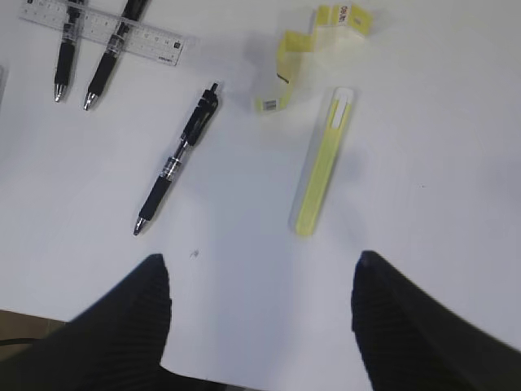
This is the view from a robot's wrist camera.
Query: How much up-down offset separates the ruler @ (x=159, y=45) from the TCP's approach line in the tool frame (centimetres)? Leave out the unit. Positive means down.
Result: -3.5
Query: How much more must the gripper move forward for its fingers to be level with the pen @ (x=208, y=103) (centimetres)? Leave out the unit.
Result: 24.1
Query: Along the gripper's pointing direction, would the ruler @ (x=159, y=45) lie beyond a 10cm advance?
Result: Yes.
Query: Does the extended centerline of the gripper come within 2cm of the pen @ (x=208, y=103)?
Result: No.
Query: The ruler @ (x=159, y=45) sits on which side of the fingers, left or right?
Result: left
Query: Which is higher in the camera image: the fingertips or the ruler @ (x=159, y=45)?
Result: The ruler @ (x=159, y=45).
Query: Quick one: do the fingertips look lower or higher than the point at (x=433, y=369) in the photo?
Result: Higher.
